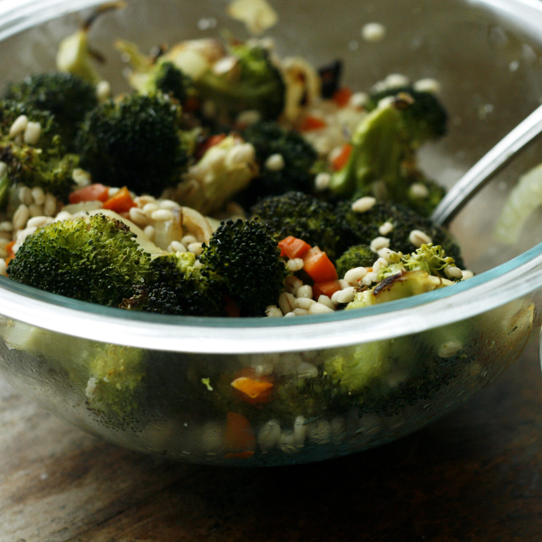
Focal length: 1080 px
From the viewpoint of this photo, the green vegetable at (83, 260) is 329 mm away.
